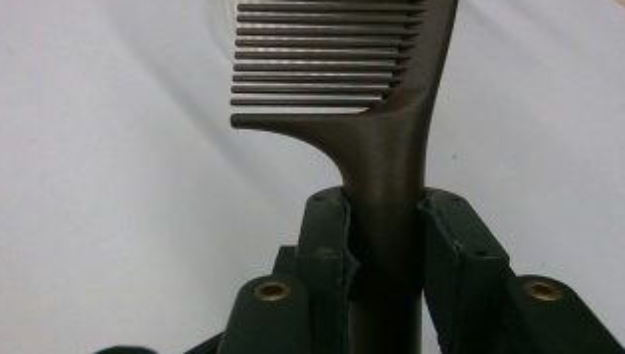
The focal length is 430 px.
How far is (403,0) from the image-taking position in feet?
0.257

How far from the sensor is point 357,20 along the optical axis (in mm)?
79

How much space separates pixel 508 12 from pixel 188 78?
0.618ft

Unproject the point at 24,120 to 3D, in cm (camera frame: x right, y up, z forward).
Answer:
(-13.5, 2.7, 21.7)

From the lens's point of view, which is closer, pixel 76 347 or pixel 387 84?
pixel 387 84

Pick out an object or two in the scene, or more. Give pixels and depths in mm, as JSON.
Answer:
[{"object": "teeth", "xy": [325, 40], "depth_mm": 80}, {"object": "handle", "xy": [385, 229], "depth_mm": 80}]

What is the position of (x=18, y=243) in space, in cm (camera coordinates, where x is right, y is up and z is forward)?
(-12.3, -2.8, 19.0)

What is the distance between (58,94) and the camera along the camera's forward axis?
0.224 m

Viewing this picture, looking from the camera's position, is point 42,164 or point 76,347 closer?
point 76,347

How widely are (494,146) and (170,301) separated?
0.551 ft

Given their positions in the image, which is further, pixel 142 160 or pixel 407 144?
pixel 142 160

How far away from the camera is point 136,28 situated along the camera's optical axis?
0.244m

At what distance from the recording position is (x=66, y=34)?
241 mm

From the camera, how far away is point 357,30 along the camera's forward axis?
7.9 cm

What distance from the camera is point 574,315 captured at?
5.6cm

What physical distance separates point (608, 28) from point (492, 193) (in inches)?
5.56

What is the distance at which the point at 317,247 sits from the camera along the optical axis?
69 millimetres

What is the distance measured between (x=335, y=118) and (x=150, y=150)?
15.3 centimetres
